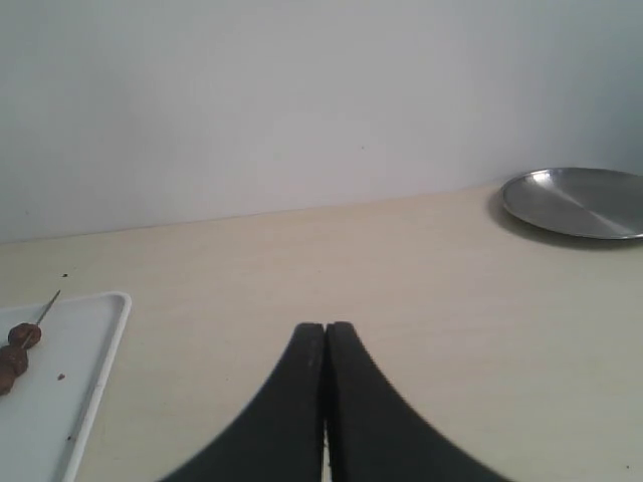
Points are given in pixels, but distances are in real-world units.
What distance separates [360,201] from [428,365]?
31.2 cm

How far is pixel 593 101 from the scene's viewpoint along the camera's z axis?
62.9cm

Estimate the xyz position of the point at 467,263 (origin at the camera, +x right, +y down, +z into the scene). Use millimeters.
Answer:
(153, 44, 515)

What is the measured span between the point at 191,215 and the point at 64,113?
0.188m

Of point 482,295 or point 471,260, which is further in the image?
point 471,260

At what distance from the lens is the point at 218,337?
0.444 meters

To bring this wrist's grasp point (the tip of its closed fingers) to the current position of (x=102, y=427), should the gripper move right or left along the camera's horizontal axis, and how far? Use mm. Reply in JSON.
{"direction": "left", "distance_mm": 160}

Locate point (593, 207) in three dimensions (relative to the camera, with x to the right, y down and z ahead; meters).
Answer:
(0.325, -0.016, 0.595)

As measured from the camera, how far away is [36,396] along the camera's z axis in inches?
15.61

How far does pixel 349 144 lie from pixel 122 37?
0.929 feet

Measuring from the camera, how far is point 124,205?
64.1 centimetres

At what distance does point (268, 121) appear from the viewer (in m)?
0.601

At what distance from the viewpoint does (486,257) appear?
1.711ft

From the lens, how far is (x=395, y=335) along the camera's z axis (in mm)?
426

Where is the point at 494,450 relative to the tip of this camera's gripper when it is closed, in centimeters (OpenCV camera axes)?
(11.1, 11.4, 20.1)

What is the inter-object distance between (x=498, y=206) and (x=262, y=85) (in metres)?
0.326

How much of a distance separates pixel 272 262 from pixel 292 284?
0.054 meters

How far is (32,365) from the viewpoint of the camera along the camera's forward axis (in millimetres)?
430

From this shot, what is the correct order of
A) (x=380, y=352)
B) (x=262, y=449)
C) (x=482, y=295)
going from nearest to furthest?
(x=262, y=449)
(x=380, y=352)
(x=482, y=295)

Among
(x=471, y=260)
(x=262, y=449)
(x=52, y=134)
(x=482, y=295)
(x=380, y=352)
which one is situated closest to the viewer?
(x=262, y=449)

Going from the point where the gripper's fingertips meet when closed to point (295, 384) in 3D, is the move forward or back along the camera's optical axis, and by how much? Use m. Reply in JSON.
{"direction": "back", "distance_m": 0.033}

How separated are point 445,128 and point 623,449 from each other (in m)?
0.410

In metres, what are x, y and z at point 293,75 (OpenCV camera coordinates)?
(-0.031, -0.168, 0.576)

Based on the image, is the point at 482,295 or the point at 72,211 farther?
the point at 72,211

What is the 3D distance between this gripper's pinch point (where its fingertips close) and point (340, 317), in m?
0.338

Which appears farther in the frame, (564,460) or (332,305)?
(332,305)

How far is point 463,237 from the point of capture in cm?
56.3
